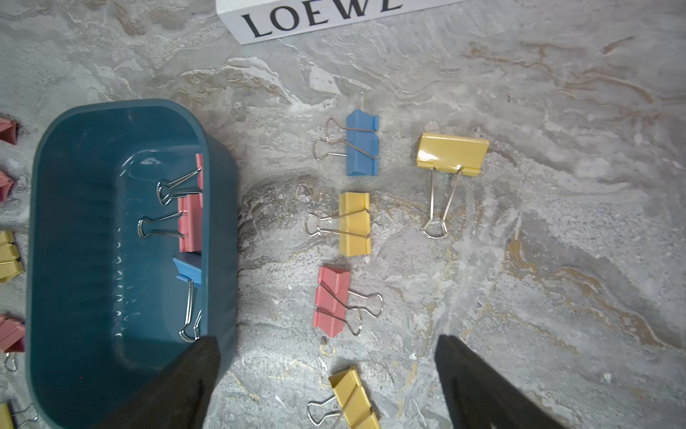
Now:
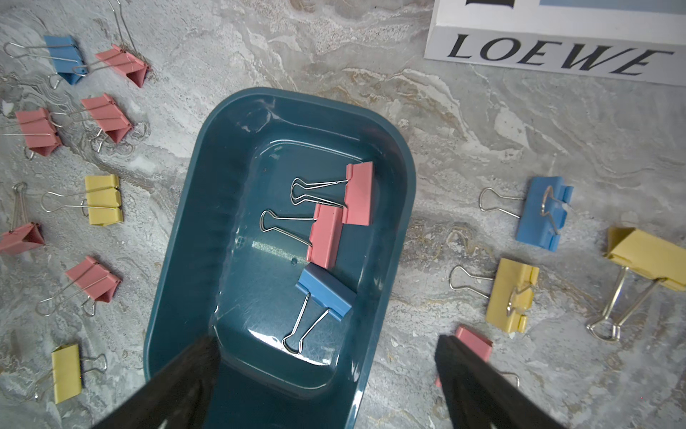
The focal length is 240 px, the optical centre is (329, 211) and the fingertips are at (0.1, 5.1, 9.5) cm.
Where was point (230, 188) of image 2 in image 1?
[98, 209]
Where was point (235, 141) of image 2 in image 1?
[85, 164]
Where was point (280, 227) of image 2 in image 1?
[156, 229]
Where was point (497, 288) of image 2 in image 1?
[340, 222]
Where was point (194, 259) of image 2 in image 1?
[68, 282]
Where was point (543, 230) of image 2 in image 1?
[355, 159]
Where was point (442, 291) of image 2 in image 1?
[303, 241]
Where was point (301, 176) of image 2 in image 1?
[163, 179]
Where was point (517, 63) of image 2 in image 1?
[309, 25]
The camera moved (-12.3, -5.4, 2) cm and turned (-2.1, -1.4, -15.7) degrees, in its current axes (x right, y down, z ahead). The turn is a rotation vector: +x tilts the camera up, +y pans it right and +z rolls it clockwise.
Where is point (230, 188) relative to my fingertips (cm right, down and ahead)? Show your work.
Same point in image 1: (98, 209)
Lens distortion: small
Corrected for the turn = (98, 209) rotated by (2.1, 1.4, 15.7) degrees = (118, 140)
Shift in x = 118 - 230 = -112 px
Pixels from centre = 118 - 329 = -211 px
Depth = (focal length * move right - pixels from centre * move ahead) / shift = (240 * (-12.3) - (-211) * 2) / (-112) = (-2952 - (-422)) / (-112) = -2530 / (-112) = 22.6 cm
Right of the camera ~ -9.3 cm
Down from the camera ~ -2.0 cm
From the fingertips = (right, down, depth) - fingertips = (-9.3, -2.0, 22.6) - (0.1, 5.1, 9.5) = (-9.4, -7.1, 13.1) cm
Between the fingers? no
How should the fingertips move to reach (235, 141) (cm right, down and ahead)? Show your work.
Same point in image 1: (85, 164)
Lens distortion: small
Corrected for the turn = (85, 164) rotated by (2.1, 1.4, 15.7) degrees = (116, 93)
Shift in x = 116 - 235 = -119 px
Pixels from centre = 116 - 329 = -213 px
Depth = (focal length * move right - pixels from centre * move ahead) / shift = (240 * (-12.3) - (-213) * 2) / (-119) = (-2952 - (-426)) / (-119) = -2526 / (-119) = 21.2 cm
Right of the camera ~ -8.2 cm
Down from the camera ~ -5.8 cm
From the fingertips = (right, down, depth) - fingertips = (-8.2, -5.8, 21.2) - (0.1, 5.1, 9.5) = (-8.3, -10.9, 11.7) cm
Between the fingers? no
